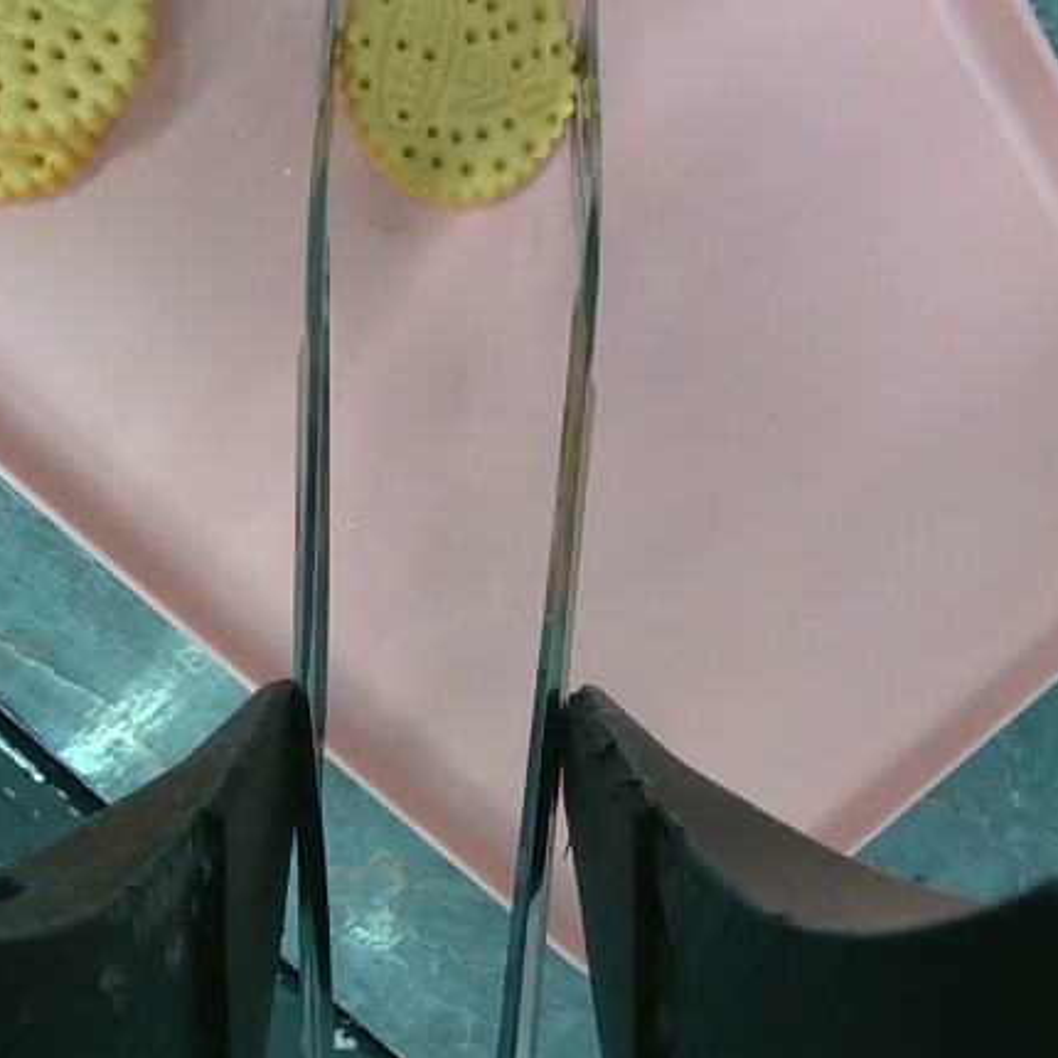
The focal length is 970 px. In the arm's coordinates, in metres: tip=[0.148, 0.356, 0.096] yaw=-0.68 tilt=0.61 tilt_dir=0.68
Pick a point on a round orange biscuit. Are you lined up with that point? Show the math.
Round orange biscuit: pixel (453, 94)
Spot straight below the gripper: (378, 571)
Offset right in the picture ≈ 0.016 m
Offset up in the picture ≈ 0.100 m
Picture right, in the arm's axes = (cos(yaw), sin(yaw)) = (cos(-0.68), sin(-0.68)) = (0.778, -0.629)
Picture up, in the arm's axes = (-sin(yaw), cos(yaw)) = (0.629, 0.778)
Move = offset right * picture right + offset up * picture up = 0.016 * (0.778, -0.629) + 0.100 * (0.629, 0.778) = (0.075, 0.068) m
New position = tip + move = (0.148, 0.356) + (0.075, 0.068) = (0.223, 0.424) m
Length of the move = sqrt(0.075^2 + 0.068^2) = 0.101 m
Lined up (within 0.02 m)? 0.101 >= 0.02, so no
